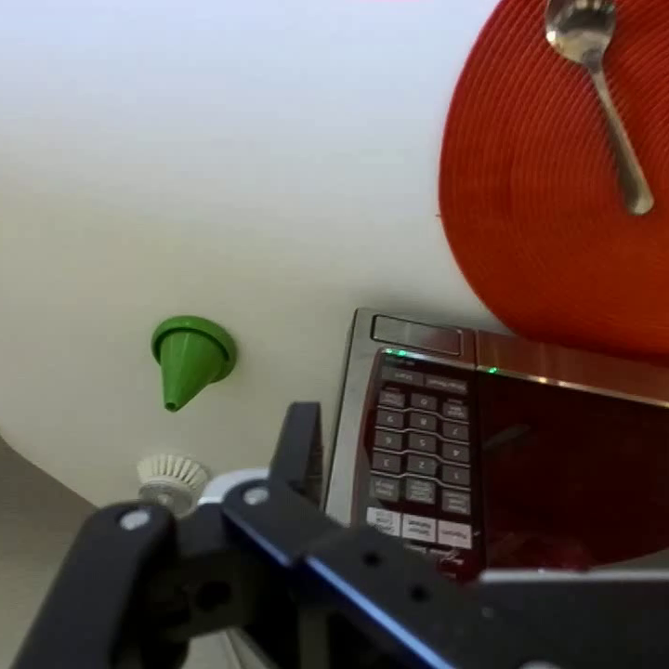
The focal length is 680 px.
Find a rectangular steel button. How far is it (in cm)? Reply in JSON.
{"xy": [416, 335], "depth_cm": 47.9}
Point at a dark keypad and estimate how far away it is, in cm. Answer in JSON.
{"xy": [422, 455], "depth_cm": 40.3}
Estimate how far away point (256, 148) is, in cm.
44.7
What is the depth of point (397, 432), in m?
0.412
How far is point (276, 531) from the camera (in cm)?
10.5
